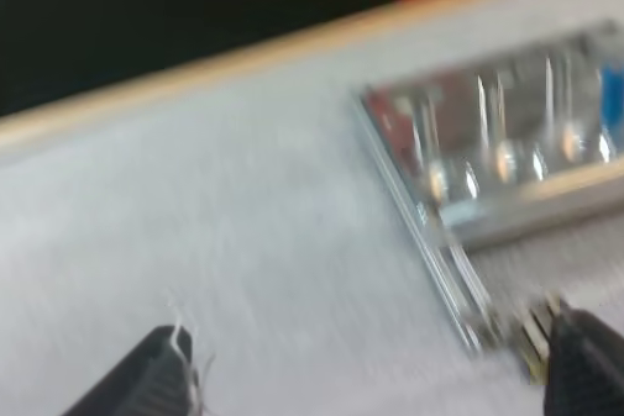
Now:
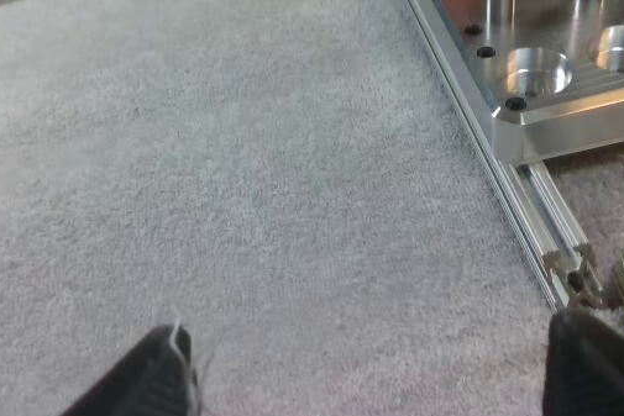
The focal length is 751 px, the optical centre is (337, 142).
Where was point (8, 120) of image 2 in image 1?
[43, 233]
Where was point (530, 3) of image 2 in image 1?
[450, 132]
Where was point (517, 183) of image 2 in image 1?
[442, 264]
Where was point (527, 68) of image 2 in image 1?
[447, 181]
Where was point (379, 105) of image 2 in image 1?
[341, 211]
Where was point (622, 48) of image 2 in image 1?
[516, 164]
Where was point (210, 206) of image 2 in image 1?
[210, 292]
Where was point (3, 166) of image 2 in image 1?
[41, 268]
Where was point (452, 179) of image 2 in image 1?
[397, 265]
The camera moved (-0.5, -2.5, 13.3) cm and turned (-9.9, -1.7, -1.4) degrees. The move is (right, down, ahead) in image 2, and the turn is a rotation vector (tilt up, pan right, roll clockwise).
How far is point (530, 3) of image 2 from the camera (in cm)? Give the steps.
In image 1: (450, 132)
Lens distortion: small
Corrected for the turn = (450, 132) rotated by (9.9, 1.7, 1.4) degrees = (477, 3)
Shift in x = 477 - 530 = -53 px
Pixels from centre = 477 - 337 = 140 px
Depth = (focal length · move right - pixels from centre · move ahead) / shift = (751 · (-0.5) - 140 · 13.3) / (-53) = (-375.5 - 1862) / (-53) = -2237.5 / (-53) = 42.2 cm
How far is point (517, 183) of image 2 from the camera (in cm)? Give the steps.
In image 1: (442, 264)
Lens distortion: small
Corrected for the turn = (442, 264) rotated by (9.9, 1.7, 1.4) degrees = (462, 136)
Shift in x = 462 - 517 = -55 px
Pixels from centre = 462 - 337 = 125 px
Depth = (focal length · move right - pixels from centre · move ahead) / shift = (751 · (-0.5) - 125 · 13.3) / (-55) = (-375.5 - 1662.5) / (-55) = -2038 / (-55) = 37.1 cm
